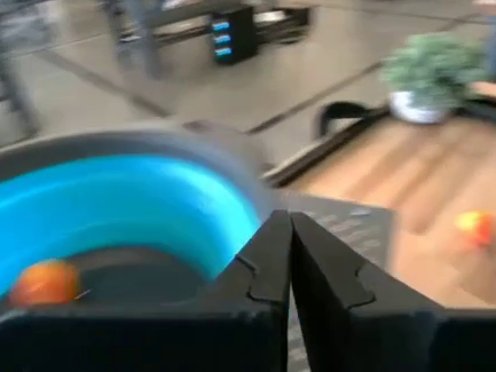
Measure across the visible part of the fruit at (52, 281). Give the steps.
Actual size ≈ 3.5 cm
Edge pixels: (14, 284), (78, 280)
Size in pixels = √((78 − 14)² + (284 − 280)²) = 64 px
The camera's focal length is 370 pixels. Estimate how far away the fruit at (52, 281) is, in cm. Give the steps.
Depth = focal length × actual size ÷ size in pixels = 370 × 3.5 ÷ 64 = 20.2 cm
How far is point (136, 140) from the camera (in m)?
0.231
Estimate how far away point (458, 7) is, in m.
4.774
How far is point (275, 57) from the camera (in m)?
3.953
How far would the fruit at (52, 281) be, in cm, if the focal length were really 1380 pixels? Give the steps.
Depth = focal length × actual size ÷ size in pixels = 1380 × 3.5 ÷ 64 = 75.5 cm
